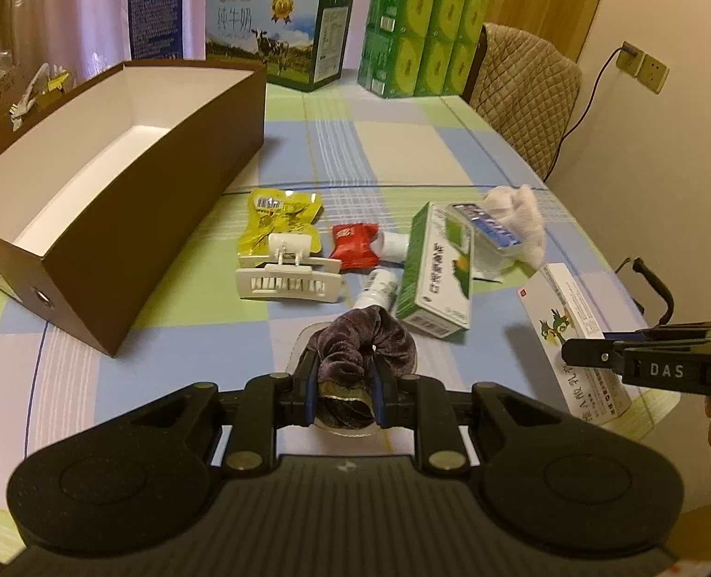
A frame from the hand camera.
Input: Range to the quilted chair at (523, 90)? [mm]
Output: 748 millimetres
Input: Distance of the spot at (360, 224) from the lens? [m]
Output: 0.35 metres
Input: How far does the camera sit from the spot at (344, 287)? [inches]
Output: 12 inches
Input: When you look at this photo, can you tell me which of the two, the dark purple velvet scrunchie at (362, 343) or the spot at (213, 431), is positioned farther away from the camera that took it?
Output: The dark purple velvet scrunchie at (362, 343)
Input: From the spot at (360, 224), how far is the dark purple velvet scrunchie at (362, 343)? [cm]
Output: 22 centimetres
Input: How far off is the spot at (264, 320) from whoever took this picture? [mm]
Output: 277 millimetres
